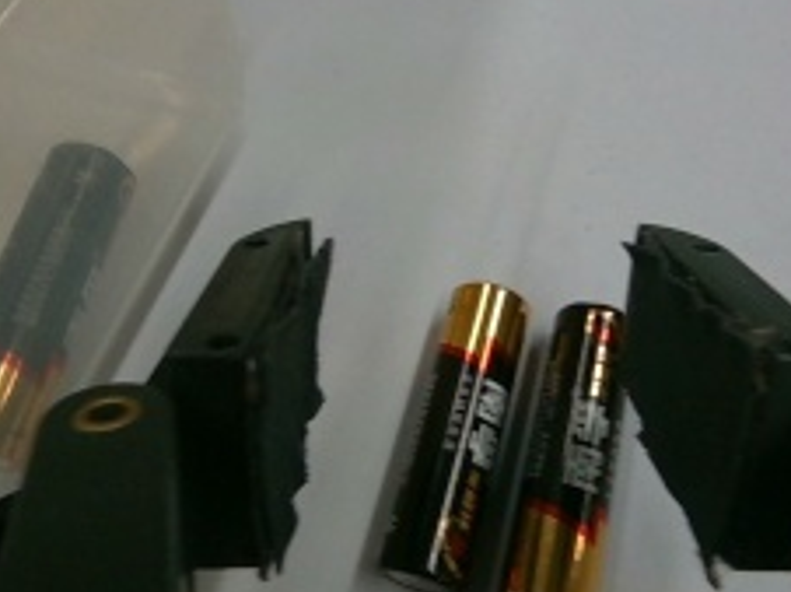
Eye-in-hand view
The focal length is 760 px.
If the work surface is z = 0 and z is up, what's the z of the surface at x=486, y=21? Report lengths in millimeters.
0 mm
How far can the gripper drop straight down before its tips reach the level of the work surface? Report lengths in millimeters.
26 mm
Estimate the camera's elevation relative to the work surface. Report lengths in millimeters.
127 mm
